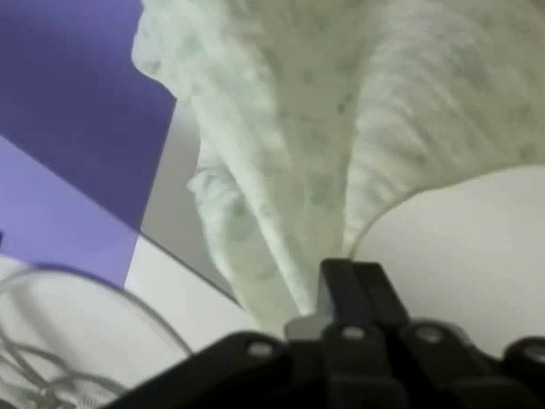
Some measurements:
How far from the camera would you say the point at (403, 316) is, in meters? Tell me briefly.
Measured from the camera, the point at (403, 316) is 0.139 m away.
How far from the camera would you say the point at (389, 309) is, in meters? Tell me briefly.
Measured from the camera, the point at (389, 309) is 0.142 m away.
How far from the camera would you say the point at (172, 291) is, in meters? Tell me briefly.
Measured from the camera, the point at (172, 291) is 0.495 m away.
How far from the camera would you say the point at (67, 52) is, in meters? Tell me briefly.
Measured from the camera, the point at (67, 52) is 0.424 m away.
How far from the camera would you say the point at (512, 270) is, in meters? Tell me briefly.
Measured from the camera, the point at (512, 270) is 0.473 m away.
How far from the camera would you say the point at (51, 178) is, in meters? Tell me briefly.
Measured from the camera, the point at (51, 178) is 0.462 m away.
